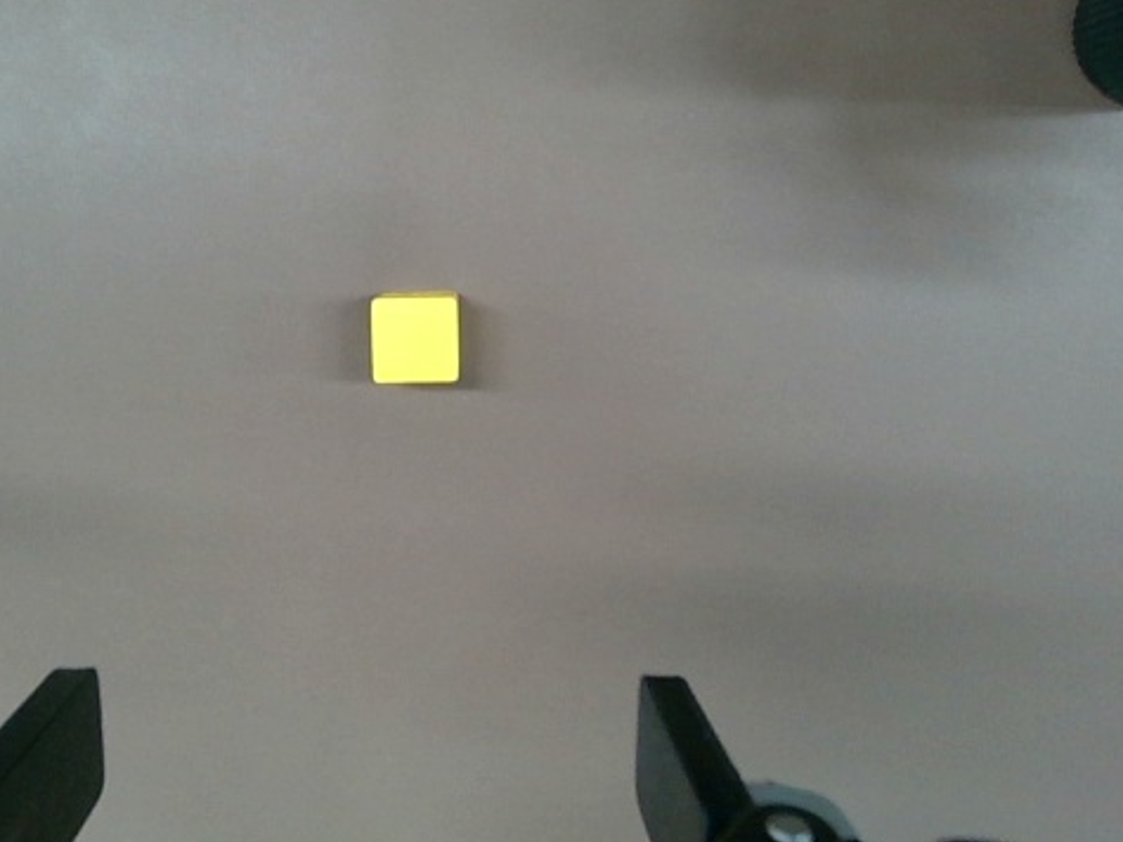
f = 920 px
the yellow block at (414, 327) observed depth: 0.523 metres.
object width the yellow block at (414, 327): 0.049 metres.
